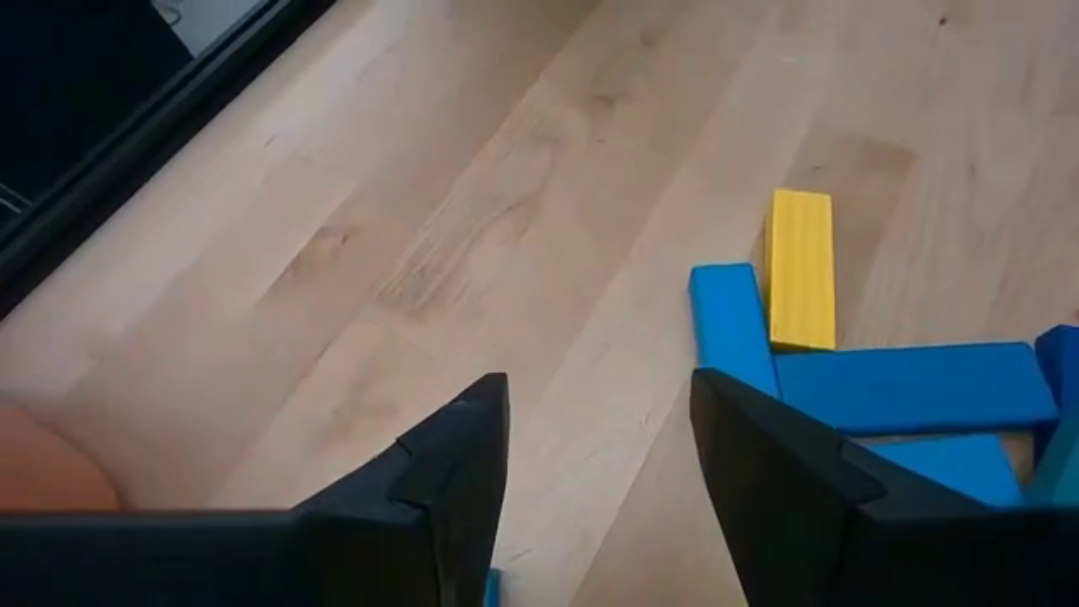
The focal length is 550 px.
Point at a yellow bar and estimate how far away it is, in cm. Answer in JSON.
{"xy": [801, 272], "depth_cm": 21.7}
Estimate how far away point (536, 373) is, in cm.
22.4
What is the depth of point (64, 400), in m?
0.24
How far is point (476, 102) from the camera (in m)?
0.30
